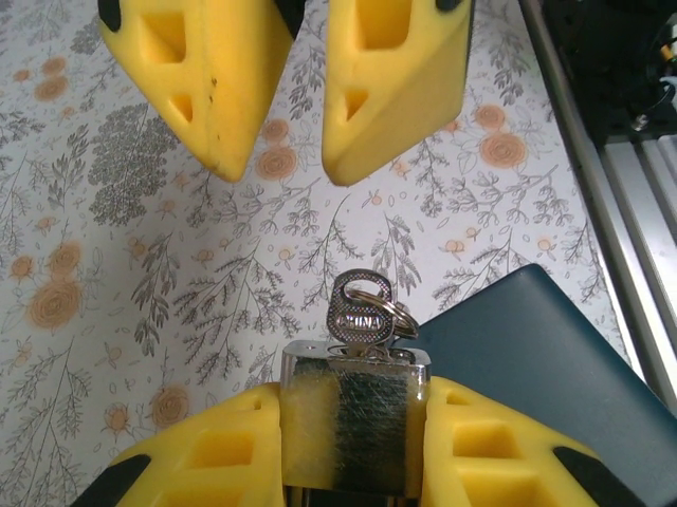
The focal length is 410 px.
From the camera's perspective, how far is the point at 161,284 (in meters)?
0.335

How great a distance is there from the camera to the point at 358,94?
79 mm

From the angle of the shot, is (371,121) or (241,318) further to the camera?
(241,318)

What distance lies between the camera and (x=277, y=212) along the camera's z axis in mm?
355

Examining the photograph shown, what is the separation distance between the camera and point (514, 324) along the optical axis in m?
0.112

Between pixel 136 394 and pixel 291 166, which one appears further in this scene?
pixel 291 166

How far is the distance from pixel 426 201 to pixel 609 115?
0.177 m

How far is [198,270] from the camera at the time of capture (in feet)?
1.105

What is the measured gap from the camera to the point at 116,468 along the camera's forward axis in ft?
0.197

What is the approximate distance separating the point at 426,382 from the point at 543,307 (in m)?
0.054

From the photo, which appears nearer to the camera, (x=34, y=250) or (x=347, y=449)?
(x=347, y=449)

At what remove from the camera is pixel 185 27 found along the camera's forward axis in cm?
8.3

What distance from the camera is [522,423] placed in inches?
2.79

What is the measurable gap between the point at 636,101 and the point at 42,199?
21.65 inches

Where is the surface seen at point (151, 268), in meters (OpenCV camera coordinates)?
(-0.159, 0.012, 0.343)

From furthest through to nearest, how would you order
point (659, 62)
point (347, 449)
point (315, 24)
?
point (315, 24)
point (659, 62)
point (347, 449)

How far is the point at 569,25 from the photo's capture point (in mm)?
397

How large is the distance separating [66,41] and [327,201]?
42.8 cm

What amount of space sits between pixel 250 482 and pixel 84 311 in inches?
13.09

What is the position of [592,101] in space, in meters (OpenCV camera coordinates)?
(0.221, -0.134, 0.360)

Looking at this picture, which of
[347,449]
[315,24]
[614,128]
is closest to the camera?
[347,449]

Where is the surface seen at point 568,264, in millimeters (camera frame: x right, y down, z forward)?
(169, 8, 305)
